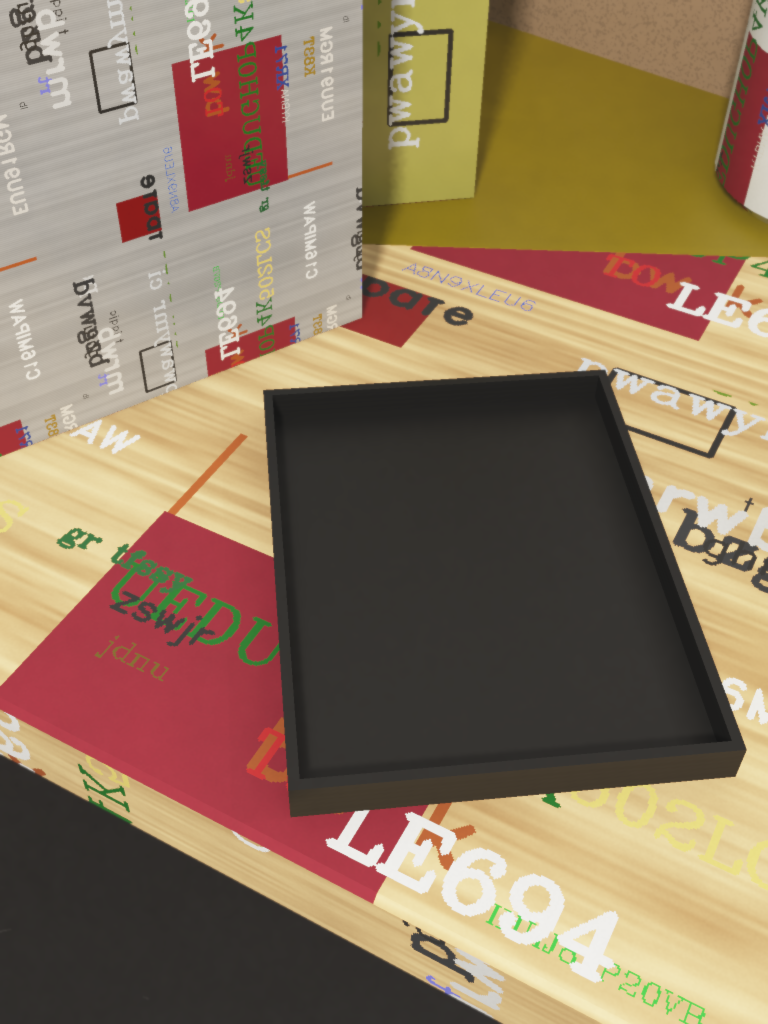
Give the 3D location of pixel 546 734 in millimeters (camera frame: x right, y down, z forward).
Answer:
(40, 55, 295)

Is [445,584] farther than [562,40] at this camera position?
No

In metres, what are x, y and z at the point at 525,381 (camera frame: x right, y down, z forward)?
(0.044, -0.041, 0.376)

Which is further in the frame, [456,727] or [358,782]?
[456,727]

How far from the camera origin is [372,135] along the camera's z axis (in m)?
0.44

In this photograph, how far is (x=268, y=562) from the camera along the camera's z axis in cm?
33.7

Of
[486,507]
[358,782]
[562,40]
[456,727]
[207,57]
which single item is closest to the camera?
[358,782]

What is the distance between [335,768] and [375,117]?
25.3cm

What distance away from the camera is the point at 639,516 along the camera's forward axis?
34.5 centimetres

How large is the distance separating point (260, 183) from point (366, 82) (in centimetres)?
9.5

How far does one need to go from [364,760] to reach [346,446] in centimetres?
11.1

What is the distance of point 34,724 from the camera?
300 millimetres

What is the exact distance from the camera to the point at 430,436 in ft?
1.21

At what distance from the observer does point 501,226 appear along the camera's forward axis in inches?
17.94

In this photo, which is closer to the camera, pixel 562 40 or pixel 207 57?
pixel 207 57

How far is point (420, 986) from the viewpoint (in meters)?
0.98

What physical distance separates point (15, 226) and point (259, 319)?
0.09 metres

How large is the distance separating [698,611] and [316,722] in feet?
0.36

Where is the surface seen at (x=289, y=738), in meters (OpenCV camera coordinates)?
(-0.022, 0.053, 0.283)

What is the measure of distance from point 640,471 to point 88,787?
17.5cm

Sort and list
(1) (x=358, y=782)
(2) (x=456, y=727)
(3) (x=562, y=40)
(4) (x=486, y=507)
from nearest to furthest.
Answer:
(1) (x=358, y=782) < (2) (x=456, y=727) < (4) (x=486, y=507) < (3) (x=562, y=40)

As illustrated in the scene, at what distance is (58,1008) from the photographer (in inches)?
38.05

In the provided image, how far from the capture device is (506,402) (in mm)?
381
